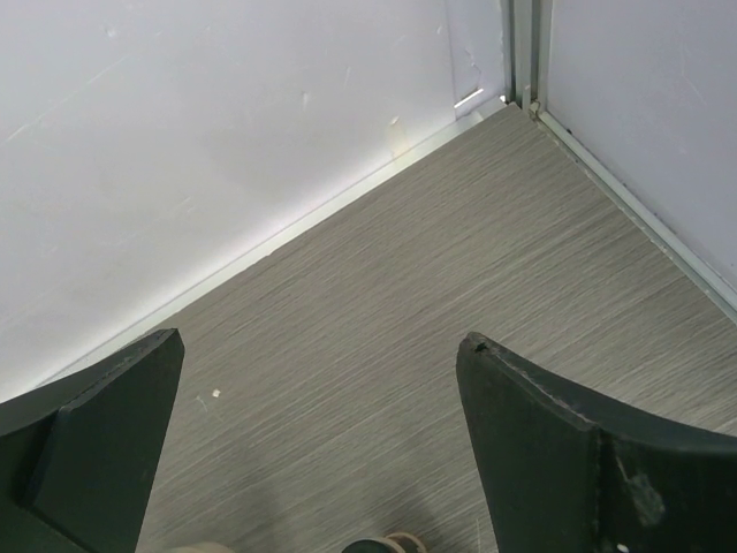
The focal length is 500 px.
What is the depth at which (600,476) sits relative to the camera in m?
0.075

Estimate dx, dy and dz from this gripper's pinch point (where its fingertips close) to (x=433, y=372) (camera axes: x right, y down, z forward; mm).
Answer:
(69, 60, 271)

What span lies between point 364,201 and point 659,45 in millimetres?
264

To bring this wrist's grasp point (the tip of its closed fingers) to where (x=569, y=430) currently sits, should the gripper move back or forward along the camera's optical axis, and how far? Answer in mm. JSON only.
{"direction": "back", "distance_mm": 64}

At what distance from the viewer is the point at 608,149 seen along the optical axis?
0.459 meters

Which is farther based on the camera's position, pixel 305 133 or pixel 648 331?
pixel 305 133

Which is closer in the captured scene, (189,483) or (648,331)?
(648,331)

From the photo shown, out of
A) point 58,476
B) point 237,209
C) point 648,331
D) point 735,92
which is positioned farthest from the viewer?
point 237,209

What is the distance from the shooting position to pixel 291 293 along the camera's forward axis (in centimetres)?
48.6

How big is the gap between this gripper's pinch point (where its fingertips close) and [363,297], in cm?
31.5

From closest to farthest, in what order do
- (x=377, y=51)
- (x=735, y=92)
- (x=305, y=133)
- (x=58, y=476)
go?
1. (x=58, y=476)
2. (x=735, y=92)
3. (x=377, y=51)
4. (x=305, y=133)

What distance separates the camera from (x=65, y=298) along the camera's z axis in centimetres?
46.4

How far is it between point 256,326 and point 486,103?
32.2 centimetres

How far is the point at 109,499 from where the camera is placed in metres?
0.097

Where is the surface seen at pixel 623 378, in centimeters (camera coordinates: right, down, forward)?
(18.6, 7.5, 38.1)

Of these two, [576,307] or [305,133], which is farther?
[305,133]

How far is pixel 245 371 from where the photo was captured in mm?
466

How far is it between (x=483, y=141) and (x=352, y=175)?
131mm

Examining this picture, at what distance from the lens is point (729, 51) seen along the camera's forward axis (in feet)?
1.003

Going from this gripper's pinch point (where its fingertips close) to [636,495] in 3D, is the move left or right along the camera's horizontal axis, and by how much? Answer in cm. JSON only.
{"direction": "right", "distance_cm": 5.1}

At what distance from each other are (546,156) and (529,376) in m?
0.406

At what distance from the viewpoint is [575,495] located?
0.082 meters

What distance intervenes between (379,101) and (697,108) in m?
0.241

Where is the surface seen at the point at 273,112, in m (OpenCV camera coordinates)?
(-0.080, -0.138, 0.414)

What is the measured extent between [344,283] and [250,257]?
0.371 ft

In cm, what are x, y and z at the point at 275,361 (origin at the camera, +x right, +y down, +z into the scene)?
(-8.8, 8.0, 46.2)

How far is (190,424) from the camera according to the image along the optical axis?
459 millimetres
